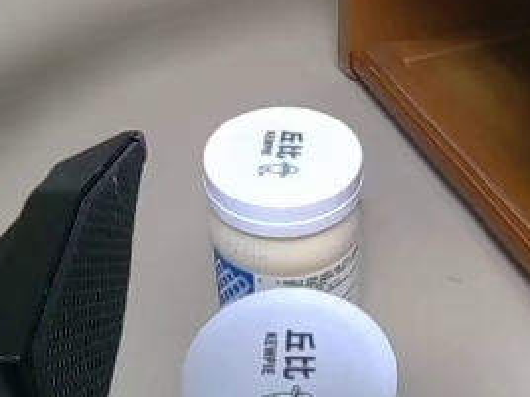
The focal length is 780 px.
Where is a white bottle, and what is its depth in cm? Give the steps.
Pixel: (283, 168)
Edge pixels: (211, 207), (359, 203)
Apparent span = √((359 − 211)² + (207 − 203)²) = 148 px
True span ≈ 4.8 cm
Distance from the camera = focal length × true span / apparent span = 780 × 4.8 / 148 = 25.3 cm
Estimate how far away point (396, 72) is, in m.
0.420
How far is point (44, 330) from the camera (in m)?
0.073
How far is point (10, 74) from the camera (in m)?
0.454
